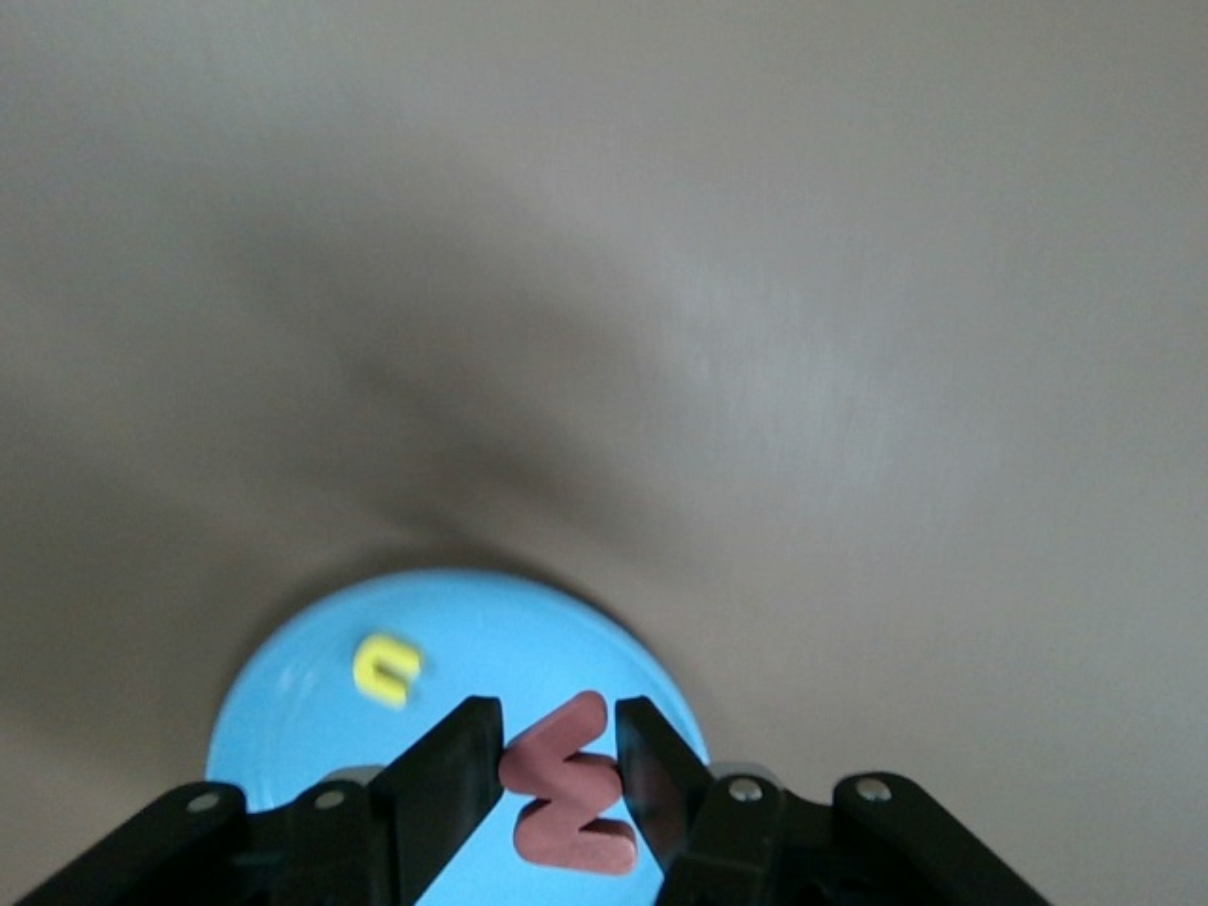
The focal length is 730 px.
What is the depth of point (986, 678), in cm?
28.9
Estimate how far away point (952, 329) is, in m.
0.266
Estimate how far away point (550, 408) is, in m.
0.274
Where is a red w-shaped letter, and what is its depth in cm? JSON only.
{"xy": [565, 788], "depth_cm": 14.1}
